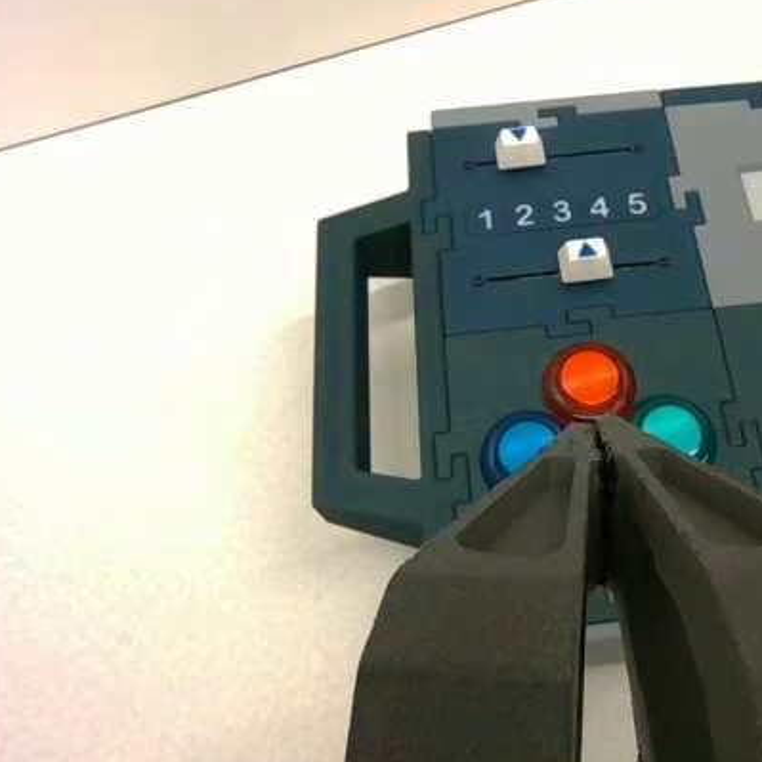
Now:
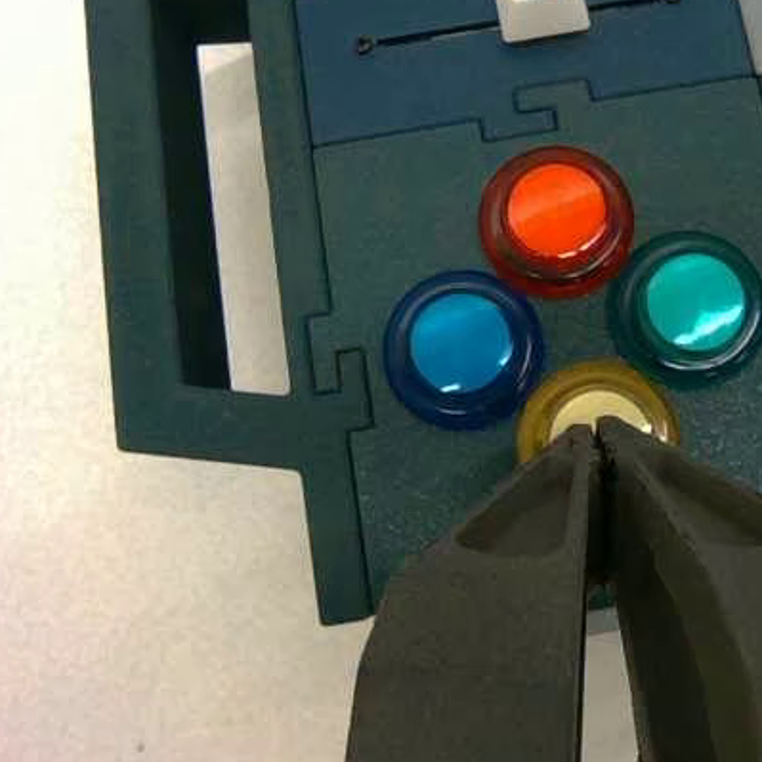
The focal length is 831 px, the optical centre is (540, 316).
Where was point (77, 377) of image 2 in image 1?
[241, 496]
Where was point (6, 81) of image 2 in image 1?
[219, 295]
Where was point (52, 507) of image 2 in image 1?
[211, 588]
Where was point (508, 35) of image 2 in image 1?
[565, 278]
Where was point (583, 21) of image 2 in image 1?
[609, 273]
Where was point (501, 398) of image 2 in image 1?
hidden
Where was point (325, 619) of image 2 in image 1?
hidden
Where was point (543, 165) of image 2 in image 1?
[583, 351]
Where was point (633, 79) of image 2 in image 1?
[638, 307]
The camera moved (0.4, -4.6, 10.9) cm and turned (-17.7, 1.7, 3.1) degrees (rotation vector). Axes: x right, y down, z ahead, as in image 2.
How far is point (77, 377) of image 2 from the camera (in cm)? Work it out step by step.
Match in image 1: (241, 496)
Lens distortion: small
With the camera's turn undone = (241, 496) rotated by (17.7, -1.7, -3.1) degrees = (223, 253)
Parallax in x = 223 − 77 = 146 px
Pixels from centre = 223 − 540 = -317 px
Depth = (focal length × move right − pixels from centre × move ahead) / parallax = (831 × 0.4 − (-317) × 10.9) / 146 = (332.4 − (-3455.3)) / 146 = 3787.7 / 146 = 25.9 cm
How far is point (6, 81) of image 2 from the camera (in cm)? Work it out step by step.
Match in image 1: (219, 295)
Lens distortion: small
With the camera's turn undone = (219, 295) rotated by (17.7, -1.7, -3.1) degrees = (164, 46)
Parallax in x = 164 − 6 = 158 px
Pixels from centre = 164 − 540 = -376 px
Depth = (focal length × move right − pixels from centre × move ahead) / parallax = (831 × 0.4 − (-376) × 10.9) / 158 = (332.4 − (-4098.4)) / 158 = 4430.8 / 158 = 28.0 cm
